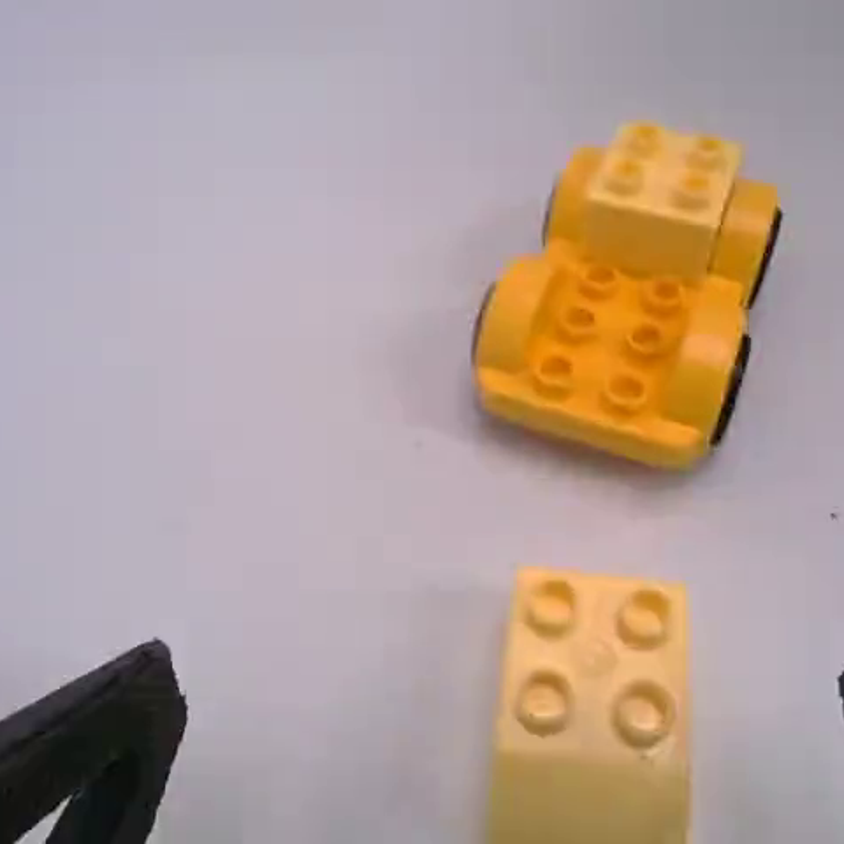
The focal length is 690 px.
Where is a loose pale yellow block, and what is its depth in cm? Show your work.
Location: (593, 774)
Edge pixels: (498, 705), (688, 705)
Size in pixels = 688 − 498 = 190 px
True size ≈ 3.1 cm
Depth = focal length × true size / size in pixels = 690 × 3.1 / 190 = 11.3 cm
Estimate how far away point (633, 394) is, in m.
0.151
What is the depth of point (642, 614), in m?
0.122
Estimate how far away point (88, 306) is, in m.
0.198
